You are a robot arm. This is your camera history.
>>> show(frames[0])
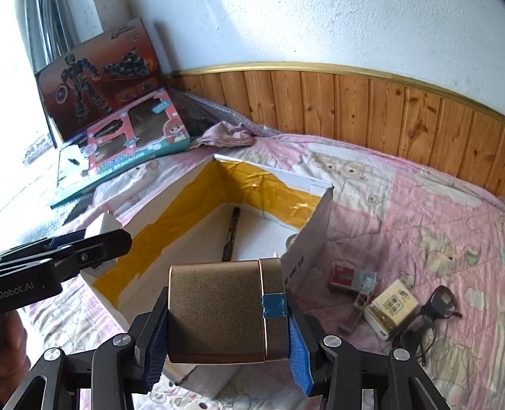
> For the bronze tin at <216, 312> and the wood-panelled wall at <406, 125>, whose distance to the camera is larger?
The wood-panelled wall.
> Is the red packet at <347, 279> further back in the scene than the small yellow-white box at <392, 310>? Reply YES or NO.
YES.
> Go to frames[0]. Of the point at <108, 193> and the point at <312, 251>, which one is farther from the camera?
The point at <108, 193>.
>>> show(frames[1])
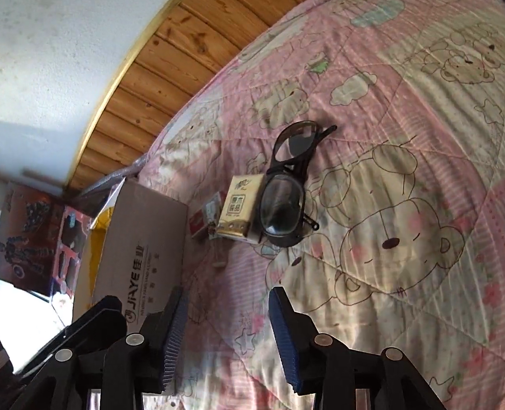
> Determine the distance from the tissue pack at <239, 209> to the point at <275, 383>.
~0.181 meters.
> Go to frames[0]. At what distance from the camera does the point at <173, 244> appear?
~0.415 meters.
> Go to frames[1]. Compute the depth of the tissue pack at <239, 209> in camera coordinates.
~0.267 meters.
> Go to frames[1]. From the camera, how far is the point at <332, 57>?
~0.298 meters.
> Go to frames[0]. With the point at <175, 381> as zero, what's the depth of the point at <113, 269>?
~0.166 meters.
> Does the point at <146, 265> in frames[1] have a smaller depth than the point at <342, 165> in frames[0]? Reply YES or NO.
YES.
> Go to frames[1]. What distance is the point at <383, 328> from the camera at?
~0.139 meters.
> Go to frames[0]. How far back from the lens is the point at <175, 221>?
~0.408 meters.
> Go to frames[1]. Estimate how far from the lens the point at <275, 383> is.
~0.170 meters.
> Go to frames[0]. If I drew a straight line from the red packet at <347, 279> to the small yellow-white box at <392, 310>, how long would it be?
~0.085 meters.
